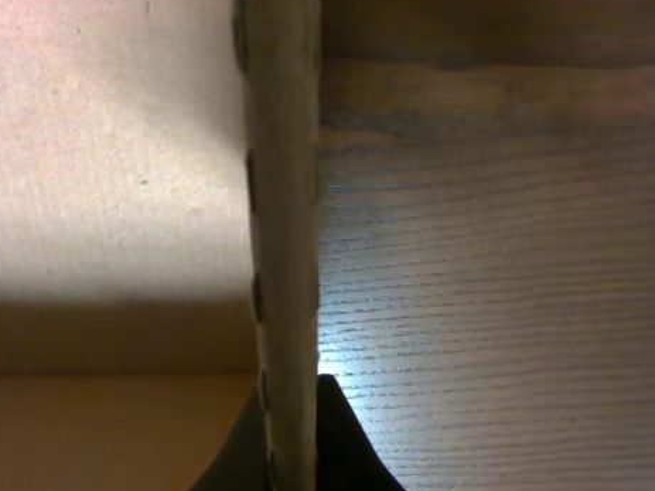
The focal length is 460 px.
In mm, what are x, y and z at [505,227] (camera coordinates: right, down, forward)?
(59, -6, 155)

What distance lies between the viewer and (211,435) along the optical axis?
146 millimetres

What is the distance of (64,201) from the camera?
142 mm

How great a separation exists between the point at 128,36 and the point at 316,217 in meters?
0.077

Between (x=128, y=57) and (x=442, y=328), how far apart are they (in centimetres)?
13.4

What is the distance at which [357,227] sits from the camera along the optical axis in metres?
0.151

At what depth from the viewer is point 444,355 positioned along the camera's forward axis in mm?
167

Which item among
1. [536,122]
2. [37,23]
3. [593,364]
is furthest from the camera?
[593,364]

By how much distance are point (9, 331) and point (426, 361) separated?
150 mm

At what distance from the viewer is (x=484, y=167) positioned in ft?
0.486

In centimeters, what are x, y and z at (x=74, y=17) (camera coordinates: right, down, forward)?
(-7.2, -6.5, 12.5)

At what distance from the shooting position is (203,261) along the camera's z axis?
151 mm

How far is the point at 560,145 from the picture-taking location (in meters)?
0.148

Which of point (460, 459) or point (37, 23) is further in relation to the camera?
point (460, 459)

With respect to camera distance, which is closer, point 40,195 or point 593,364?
point 40,195

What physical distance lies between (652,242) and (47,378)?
8.59 inches

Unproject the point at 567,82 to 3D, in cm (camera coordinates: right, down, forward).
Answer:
(7.3, -4.9, 14.2)

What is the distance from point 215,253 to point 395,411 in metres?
0.089

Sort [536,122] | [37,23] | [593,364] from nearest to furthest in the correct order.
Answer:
[37,23] < [536,122] < [593,364]

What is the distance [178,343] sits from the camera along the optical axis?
0.529 feet

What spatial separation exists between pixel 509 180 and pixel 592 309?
0.189 feet

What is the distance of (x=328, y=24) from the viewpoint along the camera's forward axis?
0.133 m

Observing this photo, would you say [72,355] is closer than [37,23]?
No
